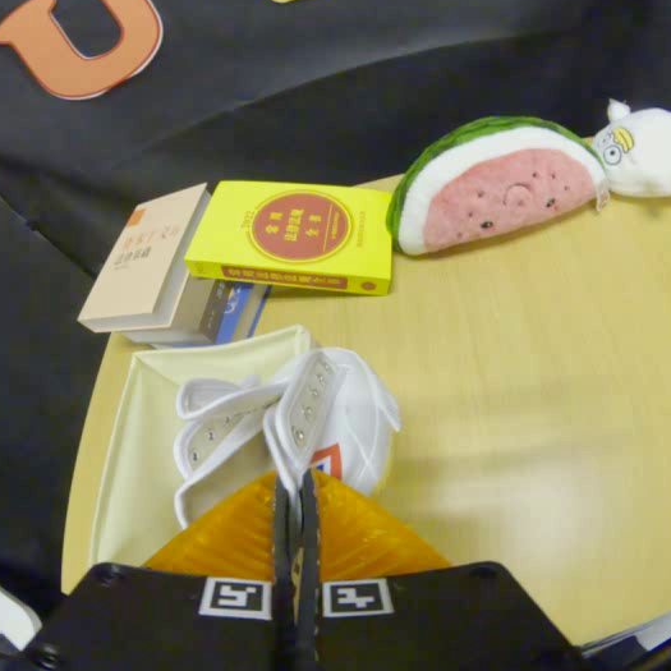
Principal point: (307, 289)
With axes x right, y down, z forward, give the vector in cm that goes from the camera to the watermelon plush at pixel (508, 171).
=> (23.7, -16.0, 42.9)
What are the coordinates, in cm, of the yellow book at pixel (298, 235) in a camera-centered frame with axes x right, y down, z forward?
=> (-1.2, -8.1, 53.7)
